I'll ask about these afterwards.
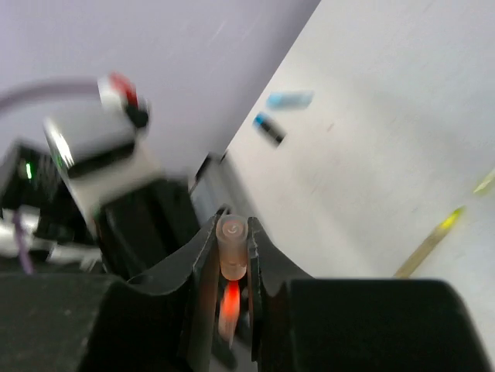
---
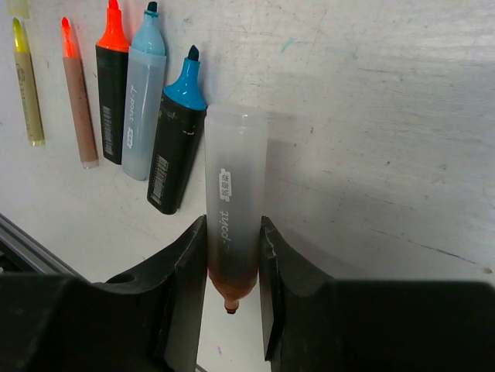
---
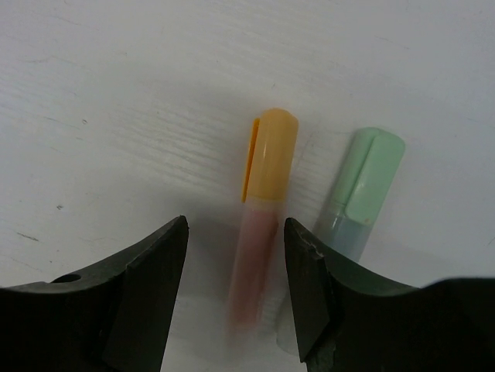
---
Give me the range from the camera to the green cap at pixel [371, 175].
143 mm.
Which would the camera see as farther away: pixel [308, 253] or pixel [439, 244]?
Pixel [439, 244].
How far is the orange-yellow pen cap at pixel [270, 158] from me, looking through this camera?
138 mm.
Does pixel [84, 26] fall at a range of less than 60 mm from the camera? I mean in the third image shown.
No.
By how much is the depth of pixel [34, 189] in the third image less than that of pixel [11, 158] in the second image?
189 mm.
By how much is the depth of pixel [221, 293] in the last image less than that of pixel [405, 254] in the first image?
187 mm.
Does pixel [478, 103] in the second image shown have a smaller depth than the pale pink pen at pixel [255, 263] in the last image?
Yes.
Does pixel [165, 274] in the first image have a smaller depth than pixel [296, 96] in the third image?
Yes.
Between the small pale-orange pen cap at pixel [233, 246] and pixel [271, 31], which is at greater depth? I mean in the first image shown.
Pixel [271, 31].
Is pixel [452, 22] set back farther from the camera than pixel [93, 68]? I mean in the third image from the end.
No.
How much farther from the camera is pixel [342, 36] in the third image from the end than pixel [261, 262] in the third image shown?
384 mm.
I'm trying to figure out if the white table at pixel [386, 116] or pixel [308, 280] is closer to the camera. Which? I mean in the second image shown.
Pixel [308, 280].
